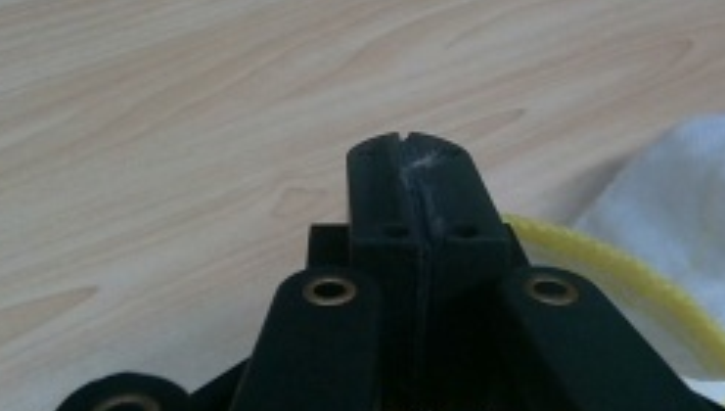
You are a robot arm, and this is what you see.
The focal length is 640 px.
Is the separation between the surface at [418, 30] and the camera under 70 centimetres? Yes
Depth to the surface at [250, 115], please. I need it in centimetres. Approx. 25.1 centimetres
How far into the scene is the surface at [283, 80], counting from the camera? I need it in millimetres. Approx. 263 millimetres
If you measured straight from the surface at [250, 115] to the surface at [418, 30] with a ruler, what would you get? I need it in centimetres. Approx. 9.0 centimetres
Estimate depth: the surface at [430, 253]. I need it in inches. Approx. 3.2 inches
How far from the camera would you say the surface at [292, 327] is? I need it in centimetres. Approx. 6.8 centimetres
